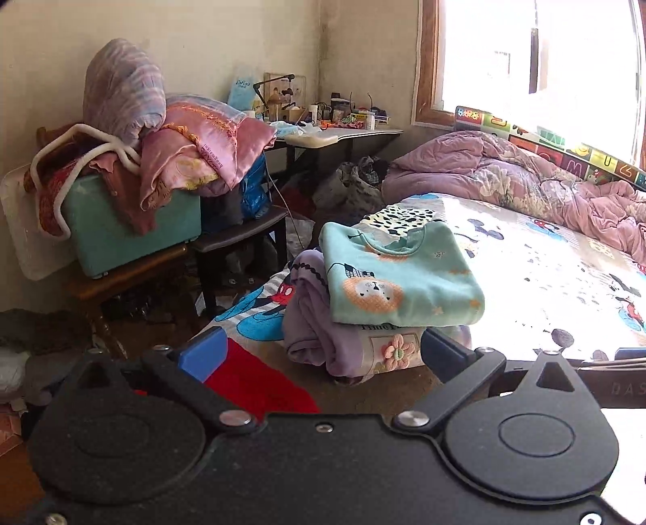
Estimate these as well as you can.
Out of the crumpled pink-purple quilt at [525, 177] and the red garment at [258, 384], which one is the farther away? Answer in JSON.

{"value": "crumpled pink-purple quilt"}

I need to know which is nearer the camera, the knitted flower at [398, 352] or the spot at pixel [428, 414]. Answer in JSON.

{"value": "spot at pixel [428, 414]"}

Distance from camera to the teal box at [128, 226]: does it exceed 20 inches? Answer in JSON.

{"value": true}

